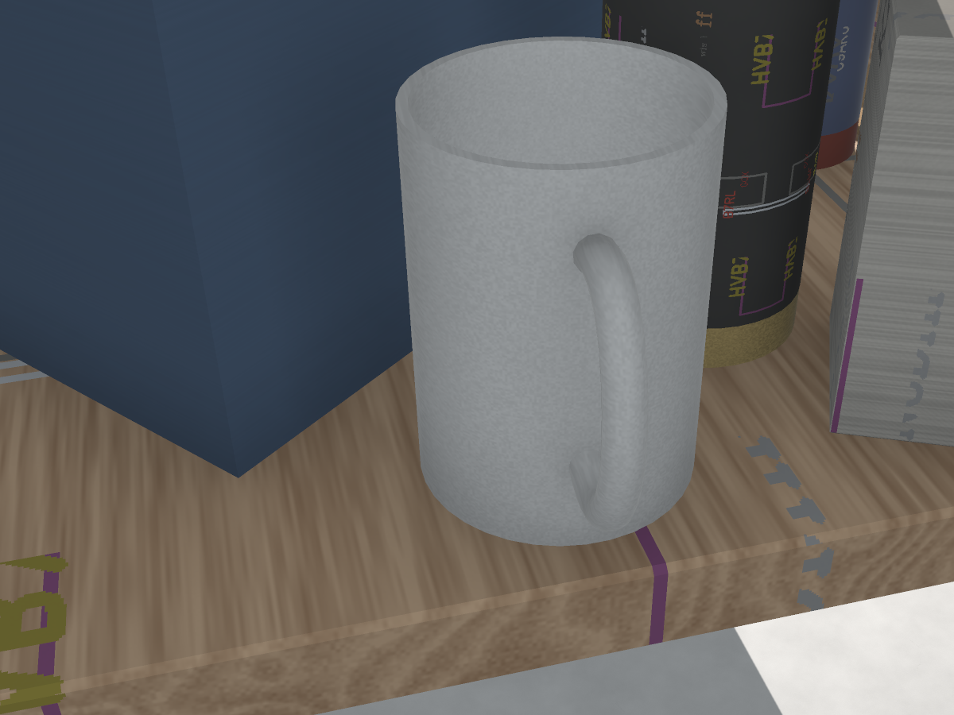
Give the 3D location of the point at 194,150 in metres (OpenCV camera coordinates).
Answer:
(-0.069, -0.050, 0.302)

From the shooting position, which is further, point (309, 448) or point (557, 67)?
point (309, 448)

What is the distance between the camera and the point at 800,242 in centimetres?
38.7

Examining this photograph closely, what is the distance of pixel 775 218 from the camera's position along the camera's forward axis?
0.369 meters

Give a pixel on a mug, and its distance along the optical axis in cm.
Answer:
[531, 288], 28.5 cm

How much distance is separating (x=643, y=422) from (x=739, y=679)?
111.7 centimetres

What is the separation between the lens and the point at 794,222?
376 millimetres

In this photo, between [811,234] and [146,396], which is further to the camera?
[811,234]

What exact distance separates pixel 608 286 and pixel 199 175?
111 millimetres

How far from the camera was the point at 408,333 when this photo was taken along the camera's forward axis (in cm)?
40.2

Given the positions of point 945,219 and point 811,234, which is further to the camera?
point 811,234

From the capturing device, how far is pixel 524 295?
28.7 cm

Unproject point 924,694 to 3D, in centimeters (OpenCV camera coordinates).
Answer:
(46.1, 34.8, 128.2)

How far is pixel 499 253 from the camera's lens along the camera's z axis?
283 mm

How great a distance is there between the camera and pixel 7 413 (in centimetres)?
38.6

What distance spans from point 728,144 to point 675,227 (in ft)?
0.251

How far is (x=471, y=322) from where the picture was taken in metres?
0.298

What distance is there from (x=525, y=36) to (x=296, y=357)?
0.130 meters
